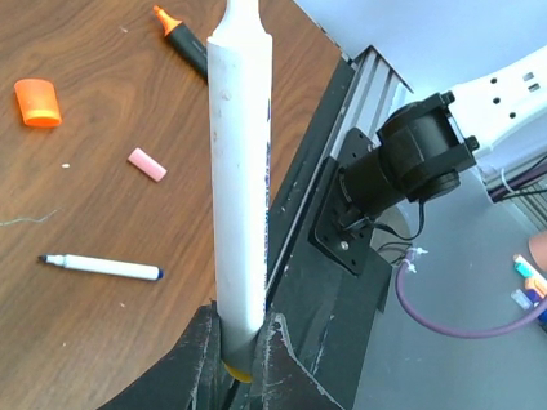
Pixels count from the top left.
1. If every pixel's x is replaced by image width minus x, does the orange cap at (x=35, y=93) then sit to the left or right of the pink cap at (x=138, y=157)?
right
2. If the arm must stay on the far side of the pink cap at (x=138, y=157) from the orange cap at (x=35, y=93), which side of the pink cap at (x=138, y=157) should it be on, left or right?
right
